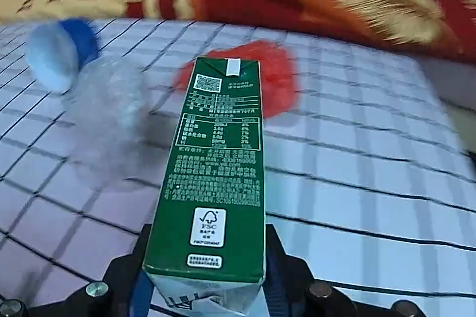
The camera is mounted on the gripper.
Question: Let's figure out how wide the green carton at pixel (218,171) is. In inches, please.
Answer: 1.4

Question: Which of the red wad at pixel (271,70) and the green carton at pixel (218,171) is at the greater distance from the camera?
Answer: red wad

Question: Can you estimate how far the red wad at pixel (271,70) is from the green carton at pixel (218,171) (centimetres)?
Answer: 14.6

